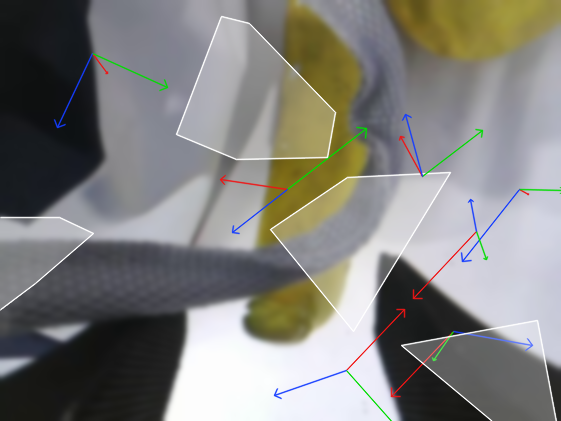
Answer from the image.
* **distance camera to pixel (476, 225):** 0.176 m
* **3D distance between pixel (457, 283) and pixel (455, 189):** 0.039 m
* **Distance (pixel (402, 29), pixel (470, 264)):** 0.104 m
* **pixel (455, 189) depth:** 0.179 m
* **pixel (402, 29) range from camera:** 0.187 m
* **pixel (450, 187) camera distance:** 0.180 m
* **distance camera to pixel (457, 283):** 0.178 m
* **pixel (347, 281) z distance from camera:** 0.192 m
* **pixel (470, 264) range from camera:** 0.176 m
